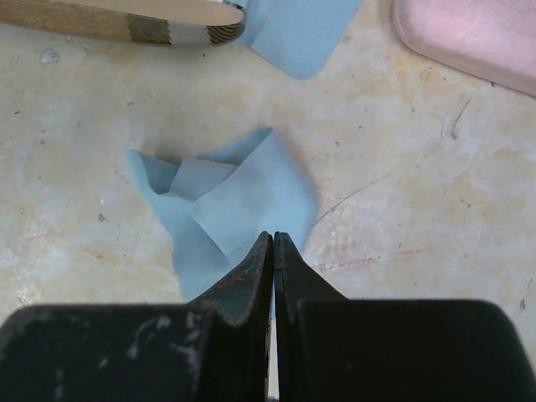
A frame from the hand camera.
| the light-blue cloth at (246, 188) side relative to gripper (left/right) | left |
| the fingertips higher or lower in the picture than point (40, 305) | higher |
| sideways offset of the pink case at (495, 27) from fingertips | 11.1 centimeters to the right |
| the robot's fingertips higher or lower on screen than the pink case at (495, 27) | lower |
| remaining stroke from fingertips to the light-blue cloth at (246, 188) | 3.1 centimeters |
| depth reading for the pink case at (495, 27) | 17.5 centimeters |
